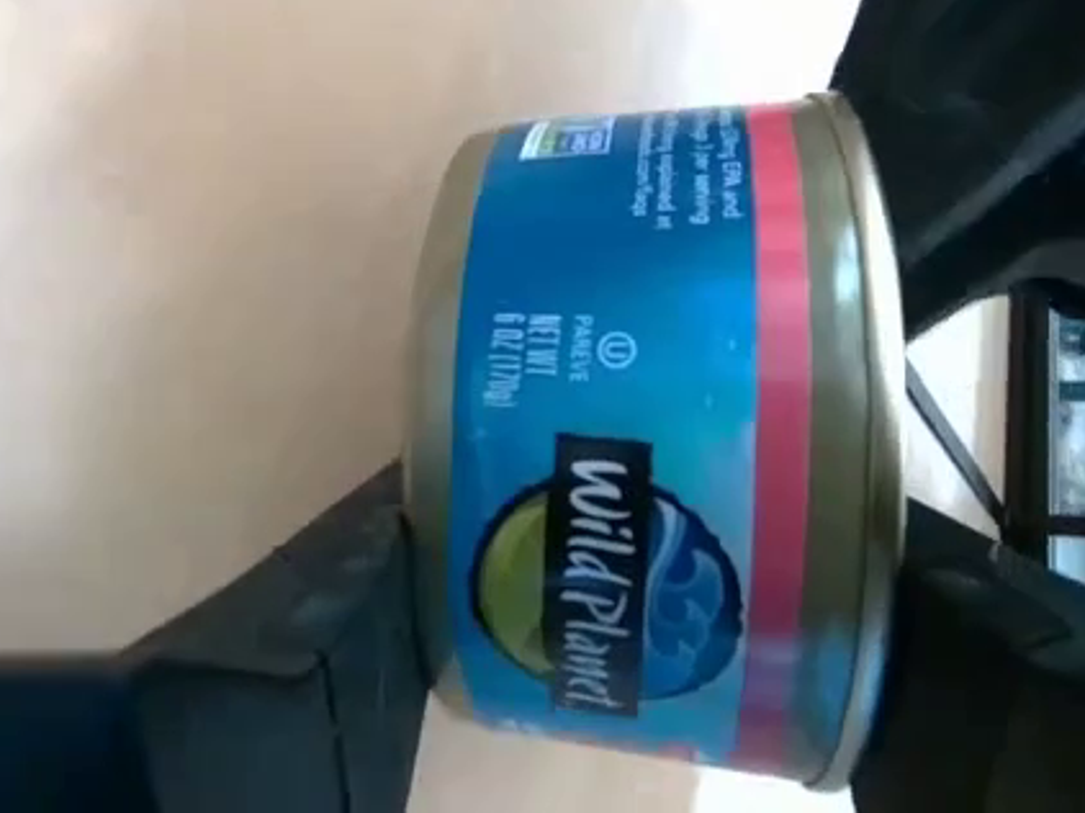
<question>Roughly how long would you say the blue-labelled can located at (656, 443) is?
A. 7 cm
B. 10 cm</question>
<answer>A</answer>
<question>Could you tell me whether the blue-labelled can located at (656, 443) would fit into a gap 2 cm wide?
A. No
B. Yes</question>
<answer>A</answer>
